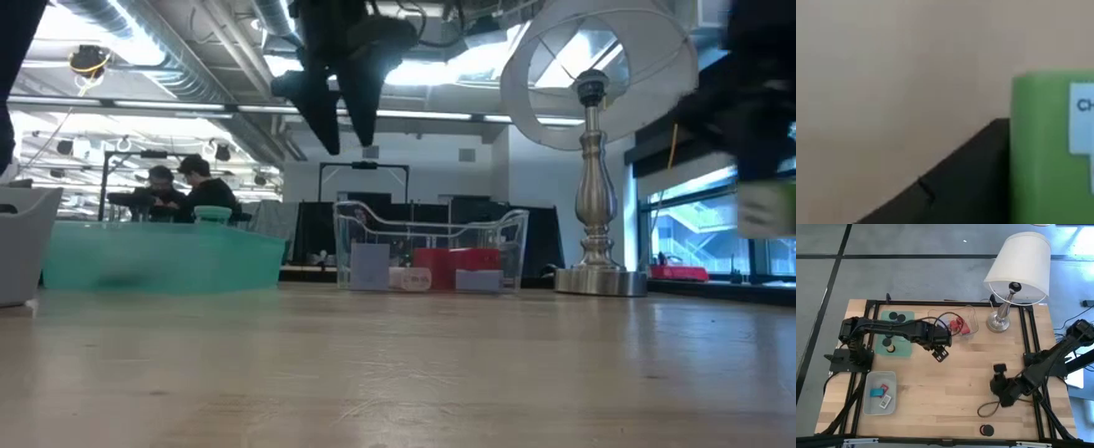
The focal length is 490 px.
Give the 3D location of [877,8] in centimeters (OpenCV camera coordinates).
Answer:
(-2.2, -3.5, 17.0)

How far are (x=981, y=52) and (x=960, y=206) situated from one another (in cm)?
10.8

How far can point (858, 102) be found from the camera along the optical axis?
171 millimetres

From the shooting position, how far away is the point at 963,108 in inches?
6.72

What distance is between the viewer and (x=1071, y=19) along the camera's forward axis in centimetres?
17.0

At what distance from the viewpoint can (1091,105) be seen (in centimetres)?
8.3

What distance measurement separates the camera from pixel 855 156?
171 mm

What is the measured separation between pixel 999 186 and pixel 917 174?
8.8 cm

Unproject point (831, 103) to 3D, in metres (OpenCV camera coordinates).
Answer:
(-0.035, -0.003, 0.171)

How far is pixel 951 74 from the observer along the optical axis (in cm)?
17.0

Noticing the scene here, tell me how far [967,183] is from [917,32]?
0.340 ft

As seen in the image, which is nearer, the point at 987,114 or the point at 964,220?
the point at 964,220

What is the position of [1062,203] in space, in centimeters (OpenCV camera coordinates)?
(2.0, 1.6, 8.3)

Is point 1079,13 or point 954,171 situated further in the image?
point 1079,13

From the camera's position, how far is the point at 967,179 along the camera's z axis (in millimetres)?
76

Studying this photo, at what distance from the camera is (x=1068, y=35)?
0.17m

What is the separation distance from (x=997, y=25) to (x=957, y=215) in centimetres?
11.4

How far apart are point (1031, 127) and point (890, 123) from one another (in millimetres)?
91

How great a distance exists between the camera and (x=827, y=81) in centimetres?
17.1
